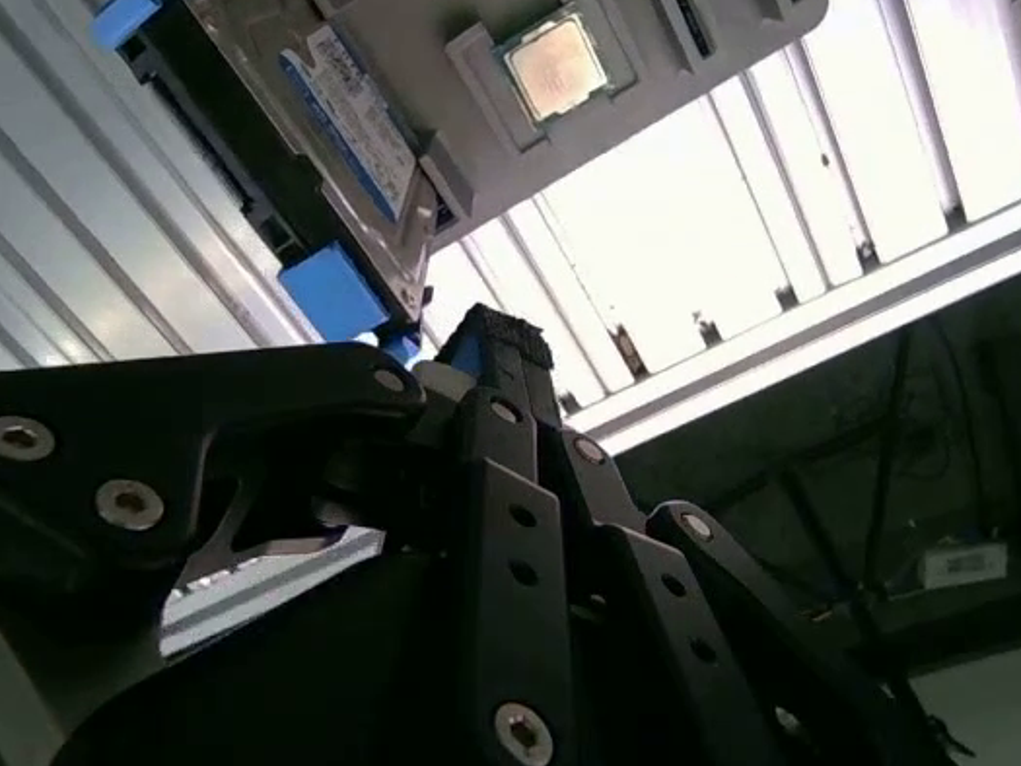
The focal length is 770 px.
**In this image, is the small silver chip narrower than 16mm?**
No.

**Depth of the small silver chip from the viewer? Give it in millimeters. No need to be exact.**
306mm.

